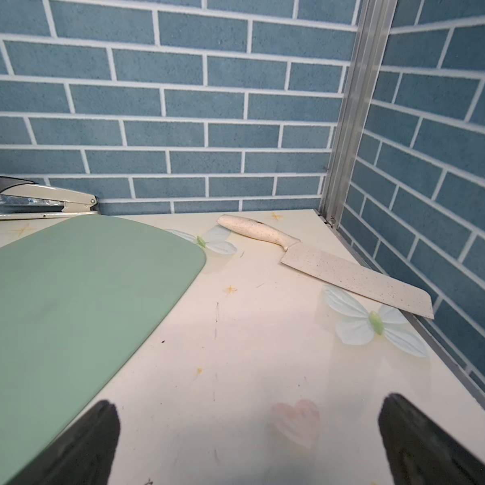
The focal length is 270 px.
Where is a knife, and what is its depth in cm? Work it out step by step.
Location: (323, 265)
Edge pixels: (217, 220), (432, 310)
Size in the image = √((432 - 217)² + (310 - 220)²) = 233 px
Real size ≈ 30.8 cm
Distance = focal length · real size / size in the image = 270 · 30.8 / 233 = 35.7 cm
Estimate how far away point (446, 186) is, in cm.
31.1
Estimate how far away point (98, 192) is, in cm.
44.8
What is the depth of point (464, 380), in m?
0.28
